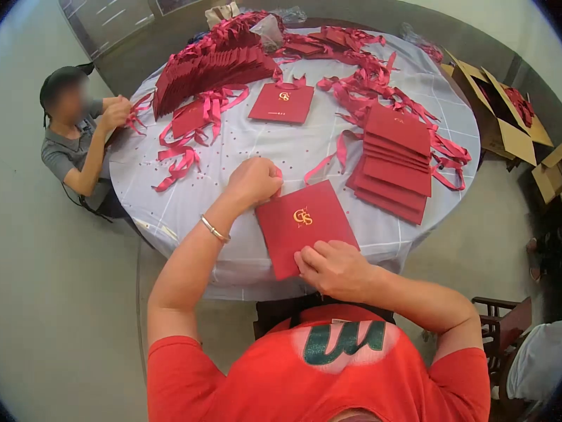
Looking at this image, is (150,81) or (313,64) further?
(150,81)

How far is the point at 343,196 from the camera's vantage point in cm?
38.3

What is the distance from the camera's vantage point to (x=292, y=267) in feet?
1.071

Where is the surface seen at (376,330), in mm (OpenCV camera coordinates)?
(135, 165, 248)

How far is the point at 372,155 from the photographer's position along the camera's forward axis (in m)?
0.357

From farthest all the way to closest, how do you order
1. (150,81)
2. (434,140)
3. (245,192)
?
(150,81) → (434,140) → (245,192)

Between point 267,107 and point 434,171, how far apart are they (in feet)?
1.377

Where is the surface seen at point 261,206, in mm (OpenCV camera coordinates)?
(-35, -8, 388)

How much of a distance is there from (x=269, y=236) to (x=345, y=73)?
1.789 ft

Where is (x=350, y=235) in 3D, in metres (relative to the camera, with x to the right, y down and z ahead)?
(0.110, 0.039, 0.333)

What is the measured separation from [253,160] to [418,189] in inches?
11.46

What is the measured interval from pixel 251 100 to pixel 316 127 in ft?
0.676

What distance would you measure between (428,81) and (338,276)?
707mm

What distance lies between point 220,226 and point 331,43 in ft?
2.464

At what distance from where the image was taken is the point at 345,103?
1.576 feet

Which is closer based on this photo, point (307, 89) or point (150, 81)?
point (307, 89)

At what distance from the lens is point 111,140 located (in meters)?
0.492

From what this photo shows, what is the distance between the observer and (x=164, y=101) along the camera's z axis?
0.542 meters

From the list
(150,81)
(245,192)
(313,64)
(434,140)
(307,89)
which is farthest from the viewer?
(150,81)

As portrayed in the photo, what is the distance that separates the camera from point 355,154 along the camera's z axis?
416 millimetres

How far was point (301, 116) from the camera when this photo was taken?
1.569ft

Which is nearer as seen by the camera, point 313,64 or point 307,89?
point 307,89

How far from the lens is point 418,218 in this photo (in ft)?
1.116
